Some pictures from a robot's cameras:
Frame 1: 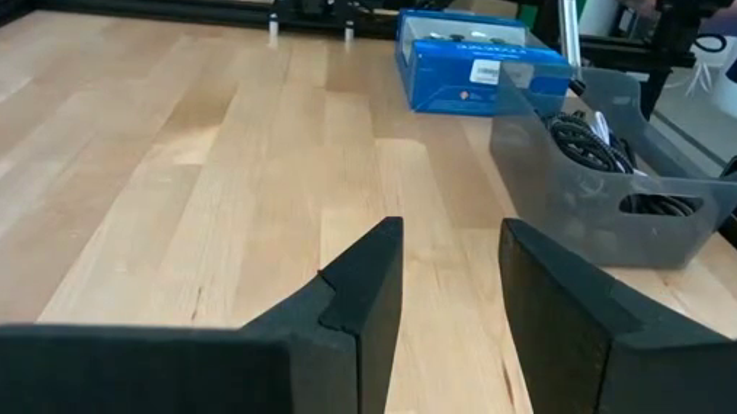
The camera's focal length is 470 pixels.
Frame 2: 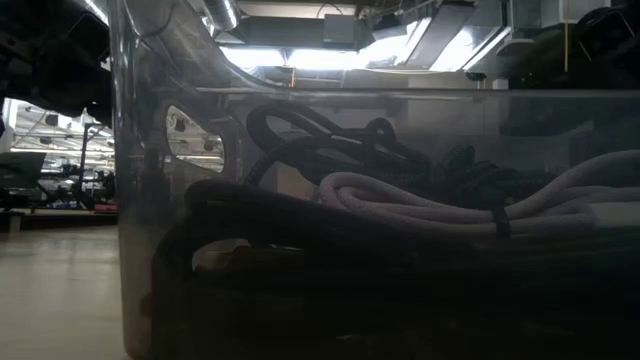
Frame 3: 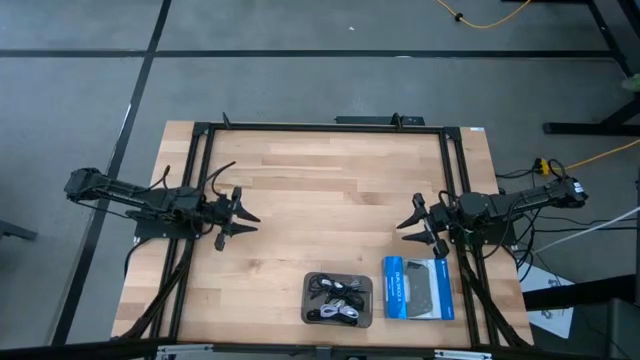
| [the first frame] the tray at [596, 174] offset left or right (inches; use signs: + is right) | 4.2 |
